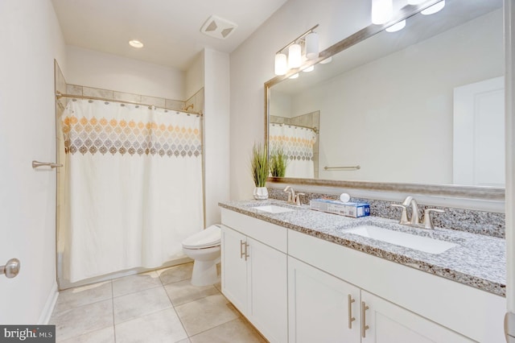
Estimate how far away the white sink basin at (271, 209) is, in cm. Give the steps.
Edge pixels: (255, 209), (293, 209)
Physical size ≈ 29.3 cm
Size in pixels = 293 − 255 = 38 px
Focal length ≈ 240 px
Depth = focal length × physical size ÷ size in pixels = 240 × 29.3 ÷ 38 = 185.1 cm
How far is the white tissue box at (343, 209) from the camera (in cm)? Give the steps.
Edge pixels: (309, 206), (370, 210)
Physical size ≈ 34.9 cm
Size in pixels = √((370 − 309)² + (210 − 206)²) = 61 px
Depth = focal length × physical size ÷ size in pixels = 240 × 34.9 ÷ 61 = 137.3 cm
